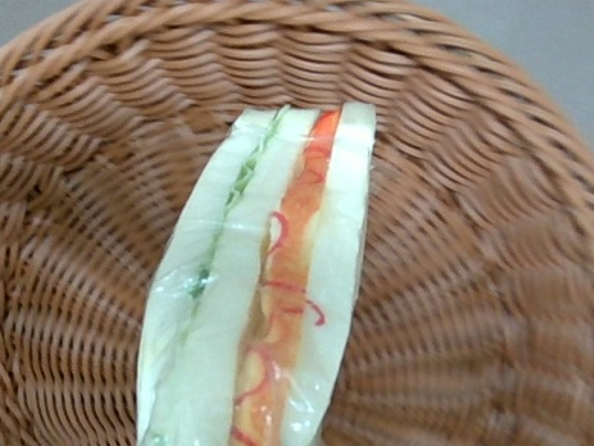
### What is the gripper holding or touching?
No gripper can be seen in the photo, so I can't tell whether it is holding or touching anything.

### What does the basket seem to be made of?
Woven wicker or a wicker-like material

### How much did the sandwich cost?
The photo doesn't show a price, so I can't tell.

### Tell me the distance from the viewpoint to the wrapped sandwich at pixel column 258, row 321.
13.3 centimetres.

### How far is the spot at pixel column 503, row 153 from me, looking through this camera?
21.4 centimetres.

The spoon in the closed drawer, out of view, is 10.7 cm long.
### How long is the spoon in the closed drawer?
10.7 cm

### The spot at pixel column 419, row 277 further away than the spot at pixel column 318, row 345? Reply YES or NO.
YES.

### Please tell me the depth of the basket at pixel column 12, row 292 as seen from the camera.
25.2 centimetres.

